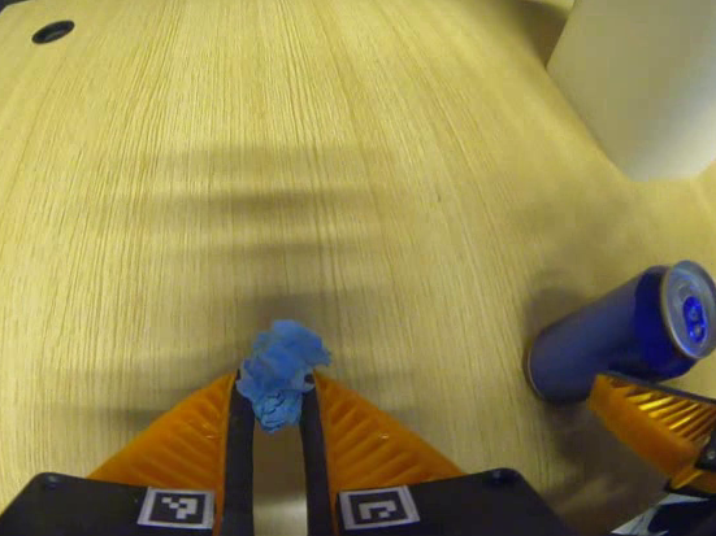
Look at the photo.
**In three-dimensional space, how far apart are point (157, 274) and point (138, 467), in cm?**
It's about 13 cm.

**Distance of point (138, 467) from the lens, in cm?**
8 cm.

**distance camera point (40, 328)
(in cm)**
Maybe 17 cm.

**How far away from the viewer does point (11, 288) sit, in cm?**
Roughly 17 cm from the viewpoint.

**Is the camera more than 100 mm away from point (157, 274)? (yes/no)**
Yes.

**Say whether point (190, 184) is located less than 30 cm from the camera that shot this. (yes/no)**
Yes.

